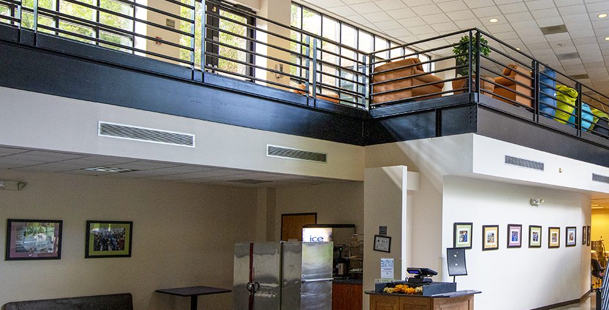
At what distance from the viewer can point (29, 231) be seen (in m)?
10.1

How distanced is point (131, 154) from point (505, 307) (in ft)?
25.9

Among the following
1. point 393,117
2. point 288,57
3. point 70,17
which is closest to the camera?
point 70,17

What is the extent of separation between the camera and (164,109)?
27.5 feet

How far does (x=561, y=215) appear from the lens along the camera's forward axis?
15180 mm

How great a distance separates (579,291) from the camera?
16.1m

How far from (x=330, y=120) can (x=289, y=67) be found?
13.0 ft

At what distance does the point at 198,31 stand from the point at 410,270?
4285 millimetres

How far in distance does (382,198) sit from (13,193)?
5.36 m

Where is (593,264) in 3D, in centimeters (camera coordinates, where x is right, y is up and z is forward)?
(836, -318, 1956)

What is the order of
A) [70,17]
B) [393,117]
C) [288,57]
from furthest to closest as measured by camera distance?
1. [288,57]
2. [393,117]
3. [70,17]

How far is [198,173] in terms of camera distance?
1009 cm

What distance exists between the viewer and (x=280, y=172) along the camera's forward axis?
988 cm

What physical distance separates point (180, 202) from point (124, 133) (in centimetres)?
428

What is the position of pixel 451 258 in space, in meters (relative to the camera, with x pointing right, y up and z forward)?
(2.15, -1.51, 9.95)

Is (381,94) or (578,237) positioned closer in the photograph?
(381,94)

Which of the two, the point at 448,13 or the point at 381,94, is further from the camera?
the point at 448,13

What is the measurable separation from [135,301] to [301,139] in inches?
155

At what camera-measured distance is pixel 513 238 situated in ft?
42.9

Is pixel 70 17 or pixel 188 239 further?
pixel 188 239

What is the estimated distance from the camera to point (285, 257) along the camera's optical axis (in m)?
9.97

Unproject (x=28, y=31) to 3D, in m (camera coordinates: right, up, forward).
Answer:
(-2.78, 1.25, 7.15)

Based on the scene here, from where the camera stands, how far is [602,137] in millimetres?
14988
